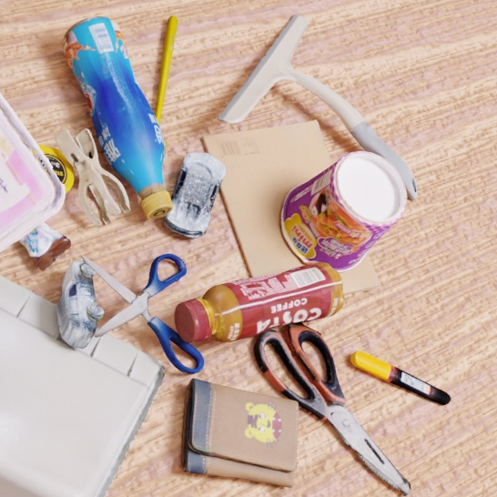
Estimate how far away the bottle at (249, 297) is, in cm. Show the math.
Edges: (175, 325), (342, 283)
Physical size ≈ 16.9 cm
Size in the image = √((342 - 175)² + (325 - 283)²) = 172 px
Focal length ≈ 840 px
Distance from the camera = focal length × physical size / size in the image = 840 × 16.9 / 172 = 82.5 cm
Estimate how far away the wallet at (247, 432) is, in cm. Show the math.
Edges: (183, 424), (297, 440)
Physical size ≈ 11.0 cm
Size in the image = √((297 - 183)² + (440 - 424)²) = 115 px
Distance from the camera = focal length × physical size / size in the image = 840 × 11.0 / 115 = 80.3 cm
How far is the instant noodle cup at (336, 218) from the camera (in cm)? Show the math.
Edges: (290, 248), (400, 176)
Physical size ≈ 13.8 cm
Size in the image = √((400 - 290)² + (248 - 176)²) = 131 px
Distance from the camera = focal length × physical size / size in the image = 840 × 13.8 / 131 = 88.5 cm
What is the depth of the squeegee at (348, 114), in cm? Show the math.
Edges: (221, 112), (417, 194)
Physical size ≈ 24.5 cm
Size in the image = √((417 - 221)² + (194 - 112)²) = 212 px
Distance from the camera = focal length × physical size / size in the image = 840 × 24.5 / 212 = 97.1 cm
